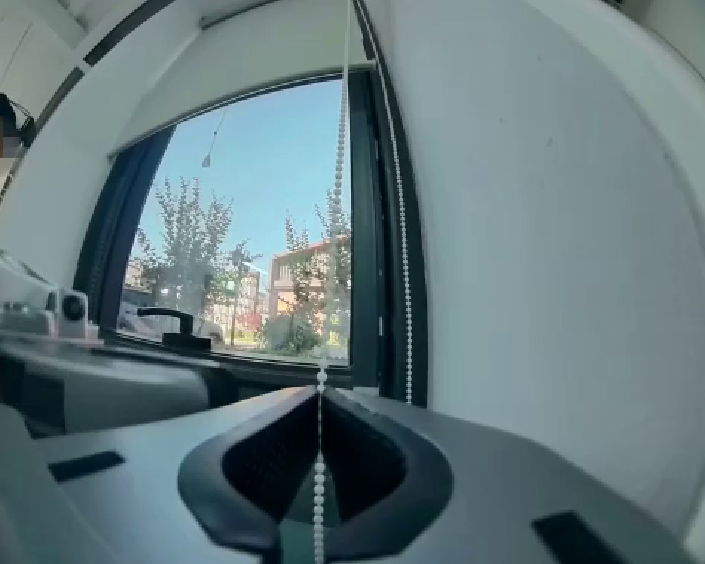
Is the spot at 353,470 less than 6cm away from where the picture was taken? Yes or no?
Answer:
no
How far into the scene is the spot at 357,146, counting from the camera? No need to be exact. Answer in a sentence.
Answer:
That's 34cm.
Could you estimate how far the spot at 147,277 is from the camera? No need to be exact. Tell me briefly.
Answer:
Somewhere near 39cm.
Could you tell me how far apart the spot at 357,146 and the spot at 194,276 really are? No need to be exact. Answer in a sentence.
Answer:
They're about 39cm apart.
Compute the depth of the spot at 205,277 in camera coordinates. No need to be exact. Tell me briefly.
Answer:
37cm or so.
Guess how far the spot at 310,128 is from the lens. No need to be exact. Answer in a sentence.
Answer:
Its depth is about 42cm.
